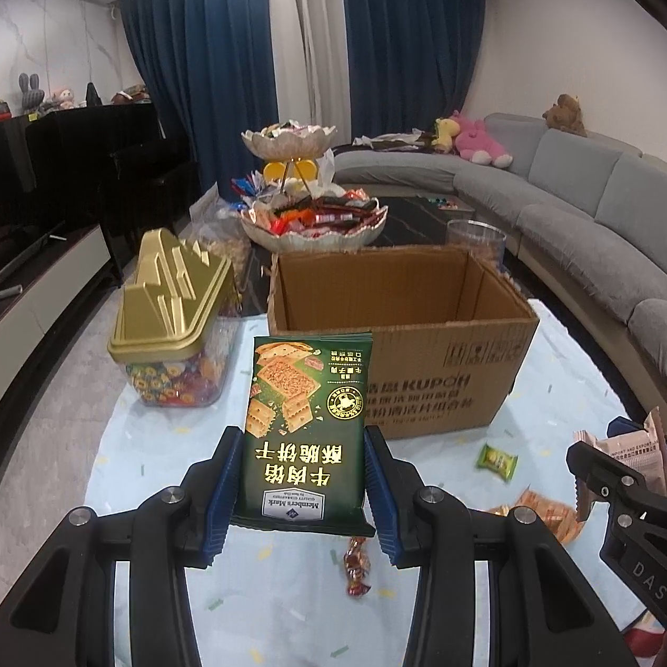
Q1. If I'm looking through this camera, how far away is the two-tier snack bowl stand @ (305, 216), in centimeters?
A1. roughly 53.9 cm

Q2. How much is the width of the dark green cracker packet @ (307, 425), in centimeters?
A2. roughly 4.3 cm

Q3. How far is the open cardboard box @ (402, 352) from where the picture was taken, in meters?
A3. roughly 0.239 m

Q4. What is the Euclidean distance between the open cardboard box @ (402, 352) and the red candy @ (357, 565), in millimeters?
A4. roughly 176 mm

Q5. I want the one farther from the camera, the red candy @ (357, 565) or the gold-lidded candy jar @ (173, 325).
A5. the gold-lidded candy jar

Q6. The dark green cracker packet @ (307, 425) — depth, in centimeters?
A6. roughly 11.5 cm

